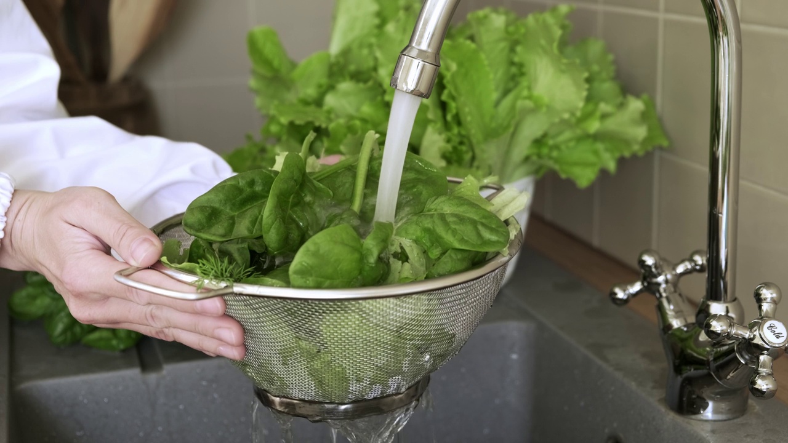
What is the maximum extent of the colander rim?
The estimate for the length of the colander rim is 213 mm.
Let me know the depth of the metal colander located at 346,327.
The metal colander located at 346,327 is at a depth of 753 mm.
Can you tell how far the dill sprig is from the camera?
The dill sprig appears at a camera distance of 756 mm.
